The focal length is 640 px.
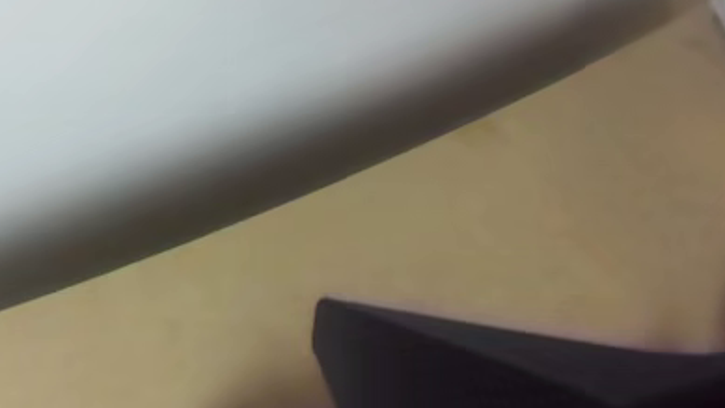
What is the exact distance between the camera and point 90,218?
656mm

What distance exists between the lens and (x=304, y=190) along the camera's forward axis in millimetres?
791

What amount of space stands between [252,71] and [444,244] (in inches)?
11.56

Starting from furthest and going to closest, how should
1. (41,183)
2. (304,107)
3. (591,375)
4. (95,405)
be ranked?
(304,107) → (41,183) → (95,405) → (591,375)

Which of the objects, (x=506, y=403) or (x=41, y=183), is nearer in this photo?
(x=506, y=403)

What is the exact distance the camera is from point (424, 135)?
2.747 feet

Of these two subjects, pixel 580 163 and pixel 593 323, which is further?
pixel 580 163

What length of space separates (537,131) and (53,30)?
0.432 m

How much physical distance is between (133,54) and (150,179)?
0.156m

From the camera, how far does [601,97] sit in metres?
0.570

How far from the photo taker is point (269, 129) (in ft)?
2.295

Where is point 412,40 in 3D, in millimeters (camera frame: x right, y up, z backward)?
(64, 183, -724)

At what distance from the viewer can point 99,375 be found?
0.386m

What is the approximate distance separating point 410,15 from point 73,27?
36.8 centimetres

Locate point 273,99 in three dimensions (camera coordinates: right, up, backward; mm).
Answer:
(-94, 111, -676)

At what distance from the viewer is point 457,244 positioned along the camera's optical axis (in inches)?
18.23

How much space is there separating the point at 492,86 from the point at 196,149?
413 millimetres

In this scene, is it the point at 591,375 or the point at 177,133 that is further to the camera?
the point at 177,133

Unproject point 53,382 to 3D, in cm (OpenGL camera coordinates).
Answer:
(-19.6, -12.3, -37.9)

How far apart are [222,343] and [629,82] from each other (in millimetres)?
445

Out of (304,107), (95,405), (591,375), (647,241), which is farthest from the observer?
(304,107)

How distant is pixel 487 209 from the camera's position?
48.5 cm

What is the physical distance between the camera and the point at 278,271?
17.65 inches
